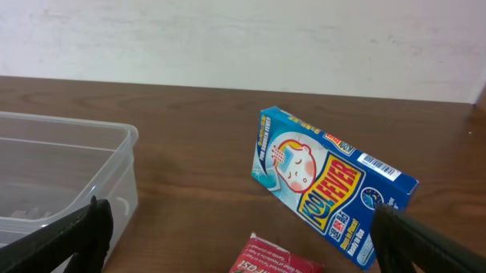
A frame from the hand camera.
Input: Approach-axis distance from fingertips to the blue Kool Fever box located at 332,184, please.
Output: About 14 centimeters along the axis.
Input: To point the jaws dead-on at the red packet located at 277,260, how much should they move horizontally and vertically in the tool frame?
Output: The alignment correction needed for the red packet located at 277,260 in the end effector's frame is 3 centimeters right and 12 centimeters down.
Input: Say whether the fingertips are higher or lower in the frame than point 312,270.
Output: In the frame, the fingertips appear higher than point 312,270.
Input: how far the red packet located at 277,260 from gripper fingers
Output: Around 15 centimeters, I'd say.
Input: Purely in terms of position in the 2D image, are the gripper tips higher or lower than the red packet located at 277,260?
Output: In the 2D image, the gripper tips appear higher than the red packet located at 277,260.
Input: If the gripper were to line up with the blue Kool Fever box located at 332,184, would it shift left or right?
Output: Right!
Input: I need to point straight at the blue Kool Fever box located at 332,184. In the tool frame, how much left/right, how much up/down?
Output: The gripper should go 9 centimeters right and 9 centimeters down.
